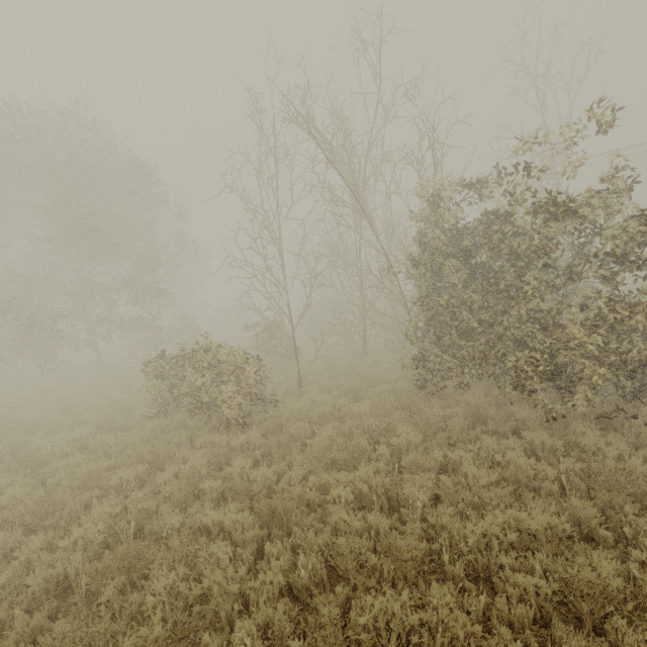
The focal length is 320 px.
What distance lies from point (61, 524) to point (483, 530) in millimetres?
6501

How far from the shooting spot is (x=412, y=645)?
136 inches

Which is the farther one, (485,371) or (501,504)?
(485,371)

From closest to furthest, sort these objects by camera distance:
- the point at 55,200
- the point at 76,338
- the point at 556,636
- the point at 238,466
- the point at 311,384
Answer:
the point at 556,636 → the point at 238,466 → the point at 311,384 → the point at 55,200 → the point at 76,338

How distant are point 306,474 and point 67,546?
12.8 ft

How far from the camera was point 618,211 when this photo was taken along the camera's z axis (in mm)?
5973

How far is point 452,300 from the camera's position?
25.4ft

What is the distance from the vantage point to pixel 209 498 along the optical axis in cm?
607

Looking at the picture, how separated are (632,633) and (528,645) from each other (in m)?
1.17

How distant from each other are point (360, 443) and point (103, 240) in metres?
15.2

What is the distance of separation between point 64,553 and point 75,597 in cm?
74

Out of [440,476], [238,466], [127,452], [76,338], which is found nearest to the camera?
[440,476]

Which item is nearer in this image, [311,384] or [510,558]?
[510,558]

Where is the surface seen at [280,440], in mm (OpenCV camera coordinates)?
(-1003, 2727, 7555)

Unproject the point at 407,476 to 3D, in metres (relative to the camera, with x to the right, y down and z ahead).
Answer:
(1.41, 2.57, 5.42)

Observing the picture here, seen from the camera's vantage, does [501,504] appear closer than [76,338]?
Yes

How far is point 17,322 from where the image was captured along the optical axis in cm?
1469

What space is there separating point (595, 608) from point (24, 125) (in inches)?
960

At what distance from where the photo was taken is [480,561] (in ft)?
13.4

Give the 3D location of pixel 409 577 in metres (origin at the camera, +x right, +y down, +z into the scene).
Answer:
(1.09, 3.21, 4.08)

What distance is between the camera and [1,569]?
4.93 metres

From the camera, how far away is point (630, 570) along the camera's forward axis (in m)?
3.91

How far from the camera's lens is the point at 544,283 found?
646 cm
